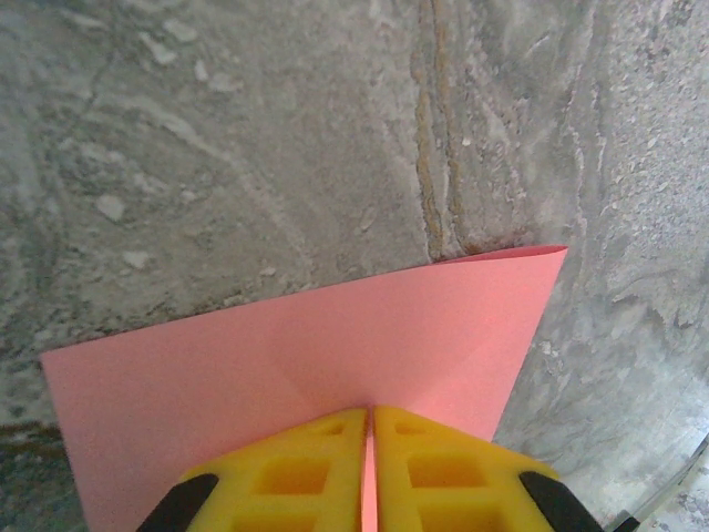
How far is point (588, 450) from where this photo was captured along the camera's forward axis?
21.8 centimetres

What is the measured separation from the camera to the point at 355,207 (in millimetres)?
66

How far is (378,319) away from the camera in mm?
79

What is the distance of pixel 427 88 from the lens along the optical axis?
0.064 m

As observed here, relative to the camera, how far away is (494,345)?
0.348ft

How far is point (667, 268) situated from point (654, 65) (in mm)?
95

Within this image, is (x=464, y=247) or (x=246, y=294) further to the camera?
(x=464, y=247)

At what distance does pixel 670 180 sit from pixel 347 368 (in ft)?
0.377

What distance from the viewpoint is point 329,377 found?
0.258 ft

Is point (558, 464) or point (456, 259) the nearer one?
point (456, 259)

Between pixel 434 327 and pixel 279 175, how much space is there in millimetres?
48

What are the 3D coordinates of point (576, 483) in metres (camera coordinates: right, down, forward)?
(0.120, 0.120, 0.238)

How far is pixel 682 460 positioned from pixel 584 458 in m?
0.396

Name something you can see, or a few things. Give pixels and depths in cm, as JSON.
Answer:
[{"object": "sheet", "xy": [332, 333], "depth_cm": 7.4}]

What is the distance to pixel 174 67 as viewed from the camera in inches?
1.76

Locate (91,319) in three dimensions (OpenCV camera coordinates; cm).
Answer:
(-3.2, 0.6, 5.1)

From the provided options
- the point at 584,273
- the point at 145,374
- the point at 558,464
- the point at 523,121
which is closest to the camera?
the point at 145,374

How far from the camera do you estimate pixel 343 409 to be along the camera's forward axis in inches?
3.35
